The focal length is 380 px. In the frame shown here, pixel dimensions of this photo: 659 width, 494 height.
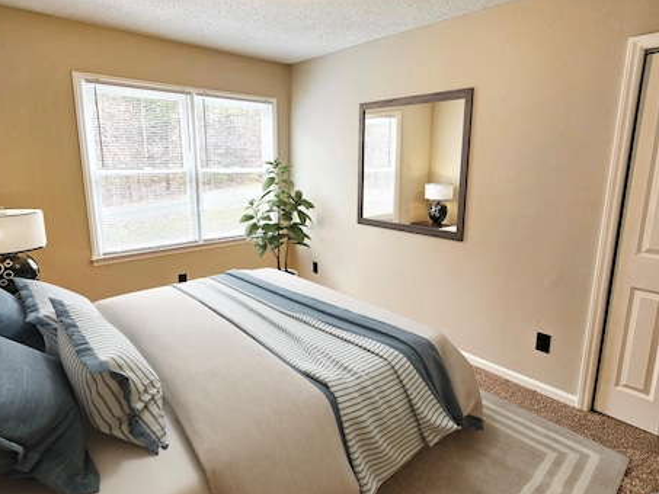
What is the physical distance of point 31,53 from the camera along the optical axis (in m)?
2.52

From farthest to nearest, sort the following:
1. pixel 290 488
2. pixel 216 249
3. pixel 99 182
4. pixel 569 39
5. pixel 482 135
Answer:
pixel 216 249
pixel 99 182
pixel 482 135
pixel 569 39
pixel 290 488

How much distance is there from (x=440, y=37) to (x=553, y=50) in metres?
0.80

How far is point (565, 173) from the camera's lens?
218 centimetres

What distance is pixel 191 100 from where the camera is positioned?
10.8ft

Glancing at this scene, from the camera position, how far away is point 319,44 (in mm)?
3171

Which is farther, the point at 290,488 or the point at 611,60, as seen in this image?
the point at 611,60

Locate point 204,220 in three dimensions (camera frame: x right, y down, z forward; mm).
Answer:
(-1197, -271, 3607)

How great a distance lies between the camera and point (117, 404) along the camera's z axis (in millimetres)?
1221

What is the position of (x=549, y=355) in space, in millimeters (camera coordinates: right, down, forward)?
(1395, 679, 2412)

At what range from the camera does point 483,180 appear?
254 centimetres

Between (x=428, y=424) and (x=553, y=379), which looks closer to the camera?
(x=428, y=424)

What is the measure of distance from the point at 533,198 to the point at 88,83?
3.26 metres

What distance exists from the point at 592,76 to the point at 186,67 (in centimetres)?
301

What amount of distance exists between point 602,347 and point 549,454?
717 mm

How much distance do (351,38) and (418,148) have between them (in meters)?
1.08

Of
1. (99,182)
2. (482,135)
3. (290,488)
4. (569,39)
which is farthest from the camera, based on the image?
(99,182)

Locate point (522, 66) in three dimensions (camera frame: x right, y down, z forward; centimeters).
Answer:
(119, -112, 225)

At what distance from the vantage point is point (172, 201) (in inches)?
133

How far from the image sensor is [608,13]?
6.28 ft

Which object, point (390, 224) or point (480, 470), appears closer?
point (480, 470)

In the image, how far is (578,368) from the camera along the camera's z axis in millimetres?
2299

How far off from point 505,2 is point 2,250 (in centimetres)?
335
